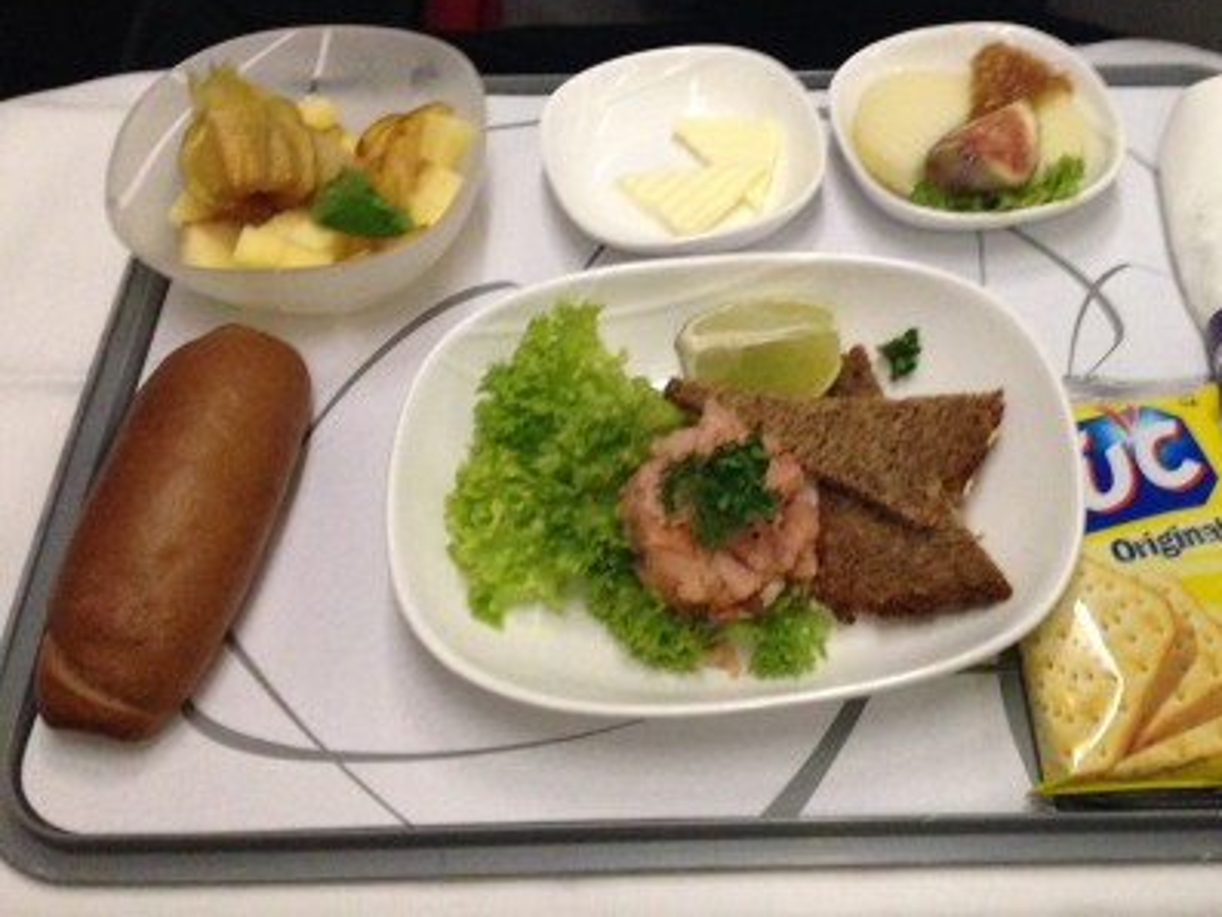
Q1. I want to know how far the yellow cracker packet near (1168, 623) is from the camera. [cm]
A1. The yellow cracker packet near (1168, 623) sits about 51.6 centimetres away.

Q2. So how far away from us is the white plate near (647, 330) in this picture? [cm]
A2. Looks like 59.0 centimetres.

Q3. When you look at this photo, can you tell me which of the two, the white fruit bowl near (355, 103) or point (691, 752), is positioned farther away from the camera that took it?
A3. It would be the white fruit bowl near (355, 103).

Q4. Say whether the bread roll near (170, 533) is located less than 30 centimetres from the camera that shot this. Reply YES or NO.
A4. NO

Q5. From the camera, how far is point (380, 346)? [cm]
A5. 58.9 centimetres, roughly.

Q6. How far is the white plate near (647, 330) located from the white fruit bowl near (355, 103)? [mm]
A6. Looks like 130 millimetres.

